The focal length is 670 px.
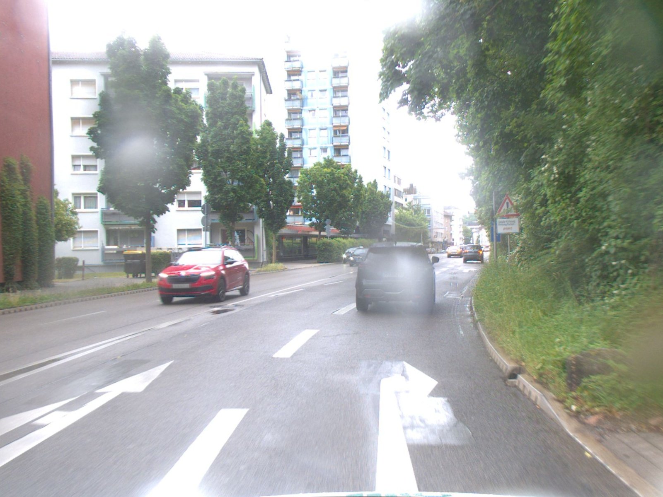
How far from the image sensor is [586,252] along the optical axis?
1164 centimetres

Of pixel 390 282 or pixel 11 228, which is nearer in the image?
pixel 390 282

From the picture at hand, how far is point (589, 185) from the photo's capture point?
9839 millimetres

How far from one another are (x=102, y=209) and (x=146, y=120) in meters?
26.2

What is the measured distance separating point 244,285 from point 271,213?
91.1 ft

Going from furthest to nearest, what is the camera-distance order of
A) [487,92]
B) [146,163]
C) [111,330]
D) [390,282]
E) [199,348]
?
[146,163] > [487,92] > [390,282] > [111,330] > [199,348]

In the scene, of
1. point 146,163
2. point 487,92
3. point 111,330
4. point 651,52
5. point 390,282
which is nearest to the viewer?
point 651,52

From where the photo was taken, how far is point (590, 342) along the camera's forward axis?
7.48 m

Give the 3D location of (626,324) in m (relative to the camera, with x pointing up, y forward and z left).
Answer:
(-0.80, 7.19, -3.23)

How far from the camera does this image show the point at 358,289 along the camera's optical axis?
585 inches

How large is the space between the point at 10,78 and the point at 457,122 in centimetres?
2635

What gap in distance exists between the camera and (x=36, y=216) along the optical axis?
26.4 meters

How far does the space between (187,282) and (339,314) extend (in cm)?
596

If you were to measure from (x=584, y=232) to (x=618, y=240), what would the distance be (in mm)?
2542

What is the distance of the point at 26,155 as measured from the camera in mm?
26118

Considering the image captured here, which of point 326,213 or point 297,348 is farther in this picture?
point 326,213

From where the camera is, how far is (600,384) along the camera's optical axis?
5785 millimetres

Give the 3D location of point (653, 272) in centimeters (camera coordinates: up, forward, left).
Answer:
(-26, 751, -370)

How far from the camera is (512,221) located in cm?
2229

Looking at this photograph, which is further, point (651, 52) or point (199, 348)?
point (199, 348)

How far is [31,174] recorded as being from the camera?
86.8ft

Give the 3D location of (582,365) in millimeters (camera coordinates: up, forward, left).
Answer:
(-1053, 6198, -2366)

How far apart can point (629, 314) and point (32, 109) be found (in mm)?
25230
